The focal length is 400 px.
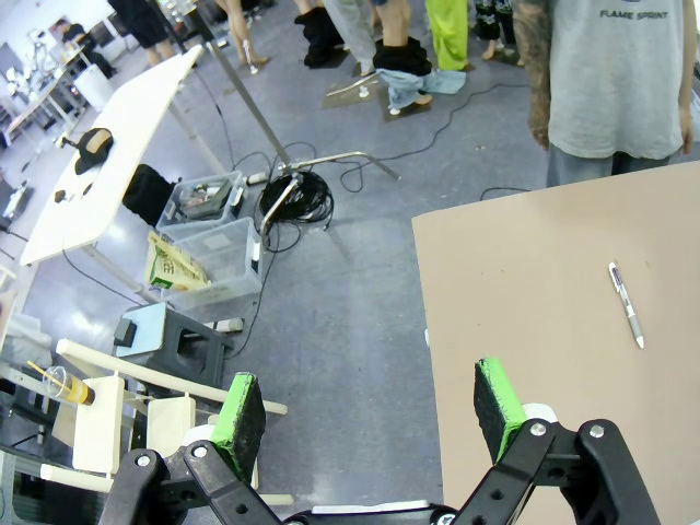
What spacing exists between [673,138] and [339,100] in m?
2.19

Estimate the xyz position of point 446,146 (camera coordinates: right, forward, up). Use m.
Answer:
(0.503, 1.952, 0.633)

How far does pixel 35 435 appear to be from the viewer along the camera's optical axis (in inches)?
73.80

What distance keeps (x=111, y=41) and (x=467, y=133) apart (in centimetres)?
642.3

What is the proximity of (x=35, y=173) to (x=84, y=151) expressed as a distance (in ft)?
15.18

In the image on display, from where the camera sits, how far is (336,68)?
2732 mm

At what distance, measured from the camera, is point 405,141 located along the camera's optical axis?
206.7cm

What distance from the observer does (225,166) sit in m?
2.54

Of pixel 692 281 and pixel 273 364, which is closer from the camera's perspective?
pixel 692 281

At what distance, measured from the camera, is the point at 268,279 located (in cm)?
187.5

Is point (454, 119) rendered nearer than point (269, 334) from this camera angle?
No

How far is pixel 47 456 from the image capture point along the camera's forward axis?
5.788ft

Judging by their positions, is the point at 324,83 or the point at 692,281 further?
the point at 324,83

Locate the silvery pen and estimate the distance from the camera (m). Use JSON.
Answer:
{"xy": [627, 304], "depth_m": 0.480}

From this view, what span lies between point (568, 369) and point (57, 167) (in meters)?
5.40

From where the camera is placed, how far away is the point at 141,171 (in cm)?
215.6

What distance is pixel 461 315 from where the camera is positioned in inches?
22.49

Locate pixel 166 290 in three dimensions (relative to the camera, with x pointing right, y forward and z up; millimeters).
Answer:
(-924, 1858, -112)
